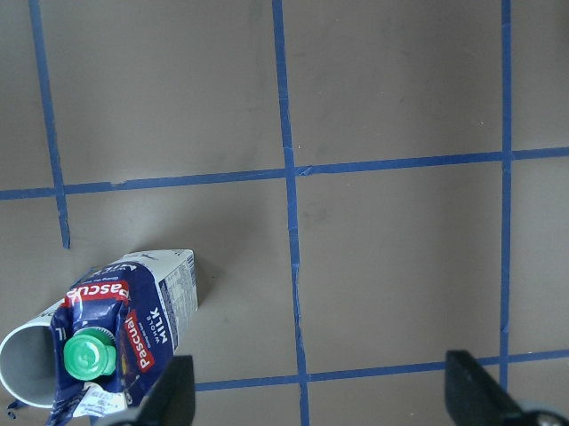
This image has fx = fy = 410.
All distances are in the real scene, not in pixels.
how far pixel 160,177 from pixel 539,404
Tell me briefly.
I get 20.5 inches.
how far pixel 413,258 from the milk near 124,328
Tell me briefly.
I get 12.3 inches.
how far pixel 192,301 from pixel 87,137
Tell me briefly.
I get 8.0 inches.
how far pixel 235,19 from pixel 2,140
Tell me briefly.
I get 10.7 inches.
Depth comparison between pixel 2,140 and the milk near 124,328: which is farther? Tell me briefly.
Looks like pixel 2,140.
Let me know the depth of pixel 160,177. Tell me briefly.
Looks like 17.3 inches.
Need depth of pixel 413,258 from the camera. Tell me briefly.
Its depth is about 18.2 inches.
Is pixel 539,404 less than 9.6 inches out from the lens? (yes/no)
No
